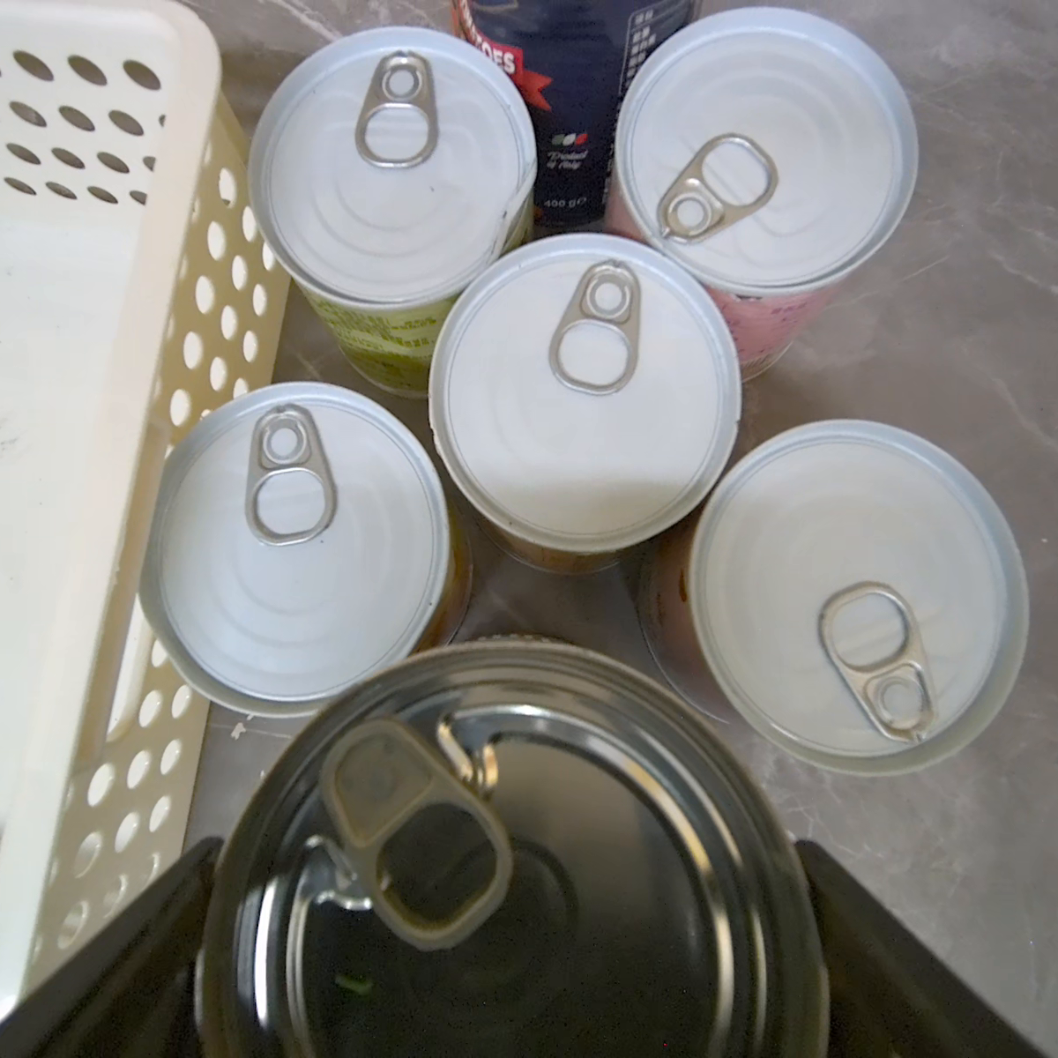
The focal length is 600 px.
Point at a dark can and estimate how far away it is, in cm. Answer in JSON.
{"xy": [569, 49], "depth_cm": 15.1}
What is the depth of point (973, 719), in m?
0.13
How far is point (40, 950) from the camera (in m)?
0.12
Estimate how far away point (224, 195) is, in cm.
14.8
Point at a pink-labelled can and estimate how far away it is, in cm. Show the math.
Position in the image: (770, 141)
Opposite edges: (645, 64), (862, 262)
Size in pixels = √((862 − 645)² + (262 − 64)²) = 294 px
Real size ≈ 7.3 cm
Depth = focal length × real size / size in pixels = 600 × 7.3 / 294 = 14.9 cm
